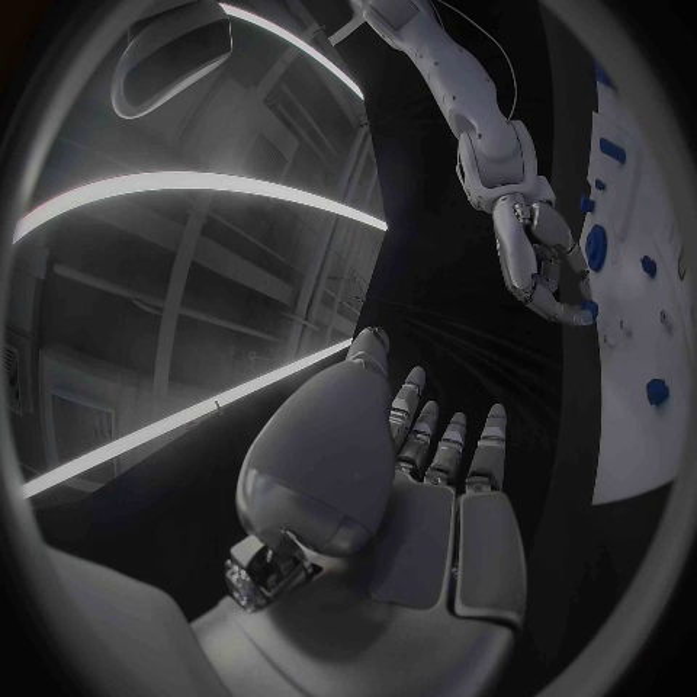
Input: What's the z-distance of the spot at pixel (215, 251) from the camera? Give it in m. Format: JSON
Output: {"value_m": 1.80}
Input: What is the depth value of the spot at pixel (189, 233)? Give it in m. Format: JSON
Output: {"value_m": 1.44}
